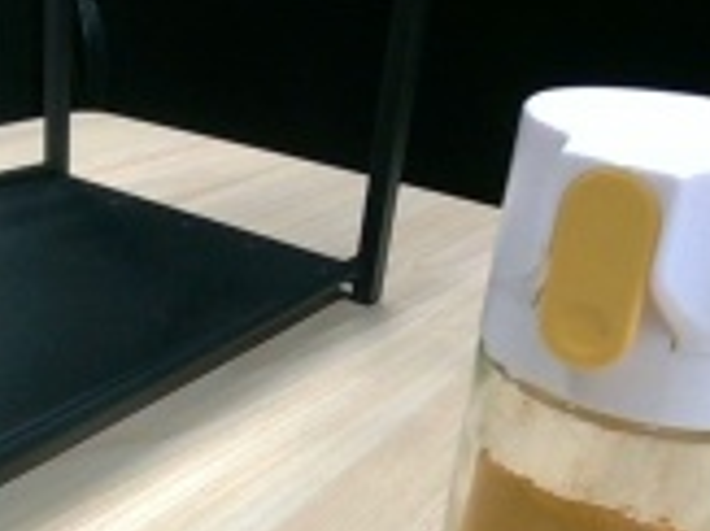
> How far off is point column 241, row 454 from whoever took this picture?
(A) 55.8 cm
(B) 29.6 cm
(B)
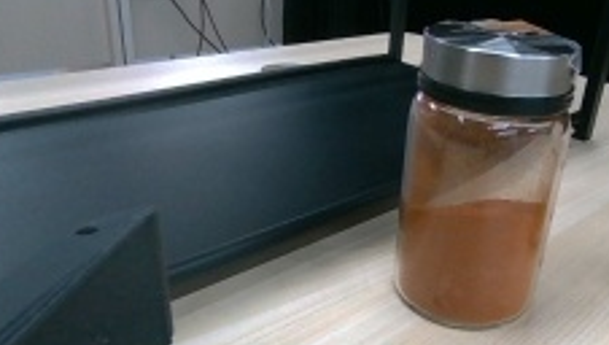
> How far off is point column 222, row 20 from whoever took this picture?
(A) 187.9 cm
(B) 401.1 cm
(A)
